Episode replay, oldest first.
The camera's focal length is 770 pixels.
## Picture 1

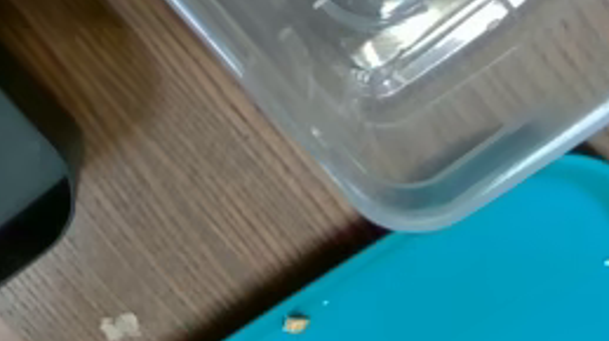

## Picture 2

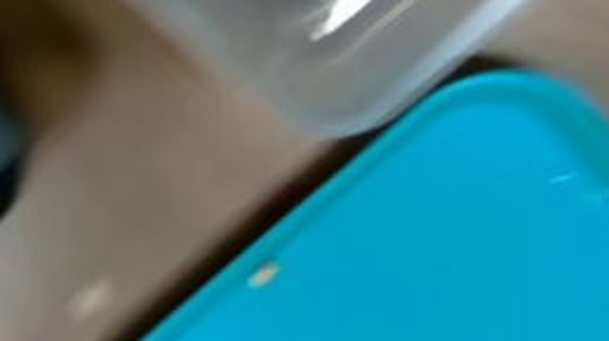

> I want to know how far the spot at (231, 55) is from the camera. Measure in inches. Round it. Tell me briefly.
Depth: 11 inches.
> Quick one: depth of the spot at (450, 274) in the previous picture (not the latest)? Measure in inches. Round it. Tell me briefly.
Roughly 12 inches.
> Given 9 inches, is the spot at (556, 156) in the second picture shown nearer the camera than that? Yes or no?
No.
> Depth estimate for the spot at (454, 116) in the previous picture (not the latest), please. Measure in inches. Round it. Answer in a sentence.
The depth is 11 inches.
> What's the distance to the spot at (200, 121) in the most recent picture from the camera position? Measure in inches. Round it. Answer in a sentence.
The spot at (200, 121) in the most recent picture sits about 11 inches away.
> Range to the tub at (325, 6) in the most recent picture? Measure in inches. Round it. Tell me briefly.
About 11 inches from the camera.
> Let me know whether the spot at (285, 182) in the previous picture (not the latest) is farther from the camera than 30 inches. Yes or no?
No.
